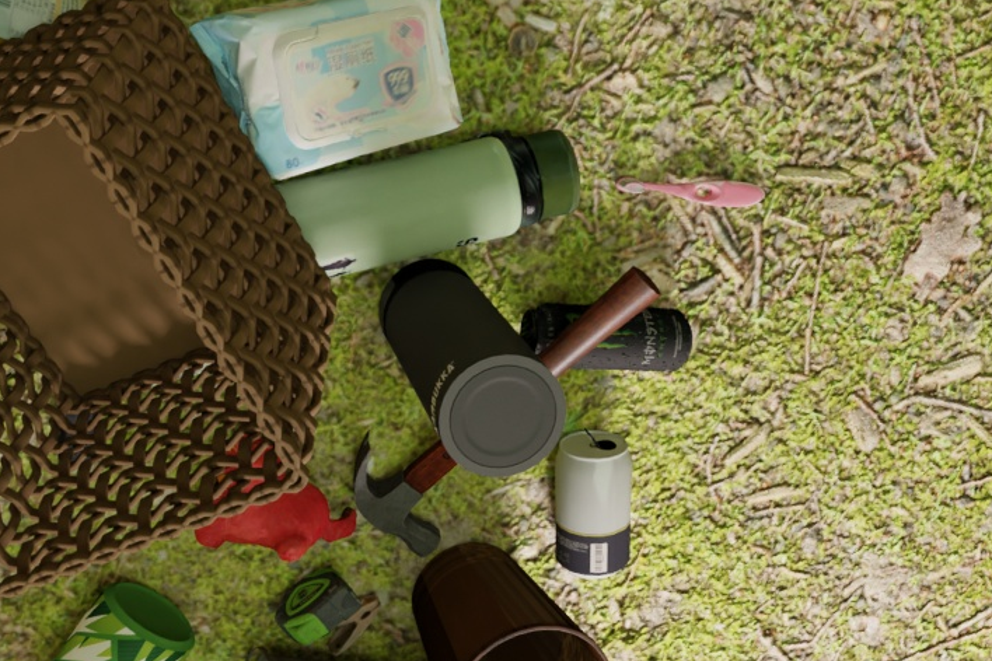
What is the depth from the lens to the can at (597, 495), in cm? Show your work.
Edges: (592, 430), (592, 576)
Real size parallel to the image plane: about 12.3 cm
Apparent size = 576 - 430 = 146 px
Focal length: about 1290 px
Depth = focal length * real size / apparent size = 1290 * 12.3 / 146 = 108.7 cm
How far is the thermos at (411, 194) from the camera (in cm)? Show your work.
Edges: (301, 231), (577, 169)
Real size parallel to the image plane: about 20.9 cm
Apparent size = sqrt((577 - 301)^2 + (231 - 169)^2) = 283 px
Depth = focal length * real size / apparent size = 1290 * 20.9 / 283 = 95.3 cm
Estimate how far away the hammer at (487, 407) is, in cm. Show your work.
Edges: (618, 279), (429, 553)
Real size parallel to the image plane: about 26.0 cm
Apparent size = sqrt((618 - 429)^2 + (553 - 279)^2) = 333 px
Depth = focal length * real size / apparent size = 1290 * 26.0 / 333 = 100.7 cm
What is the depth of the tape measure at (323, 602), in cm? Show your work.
Edges: (285, 632), (344, 581)
Real size parallel to the image plane: about 6.4 cm
Apparent size = sqrt((344 - 285)^2 + (632 - 581)^2) = 78 px
Depth = focal length * real size / apparent size = 1290 * 6.4 / 78 = 105.8 cm
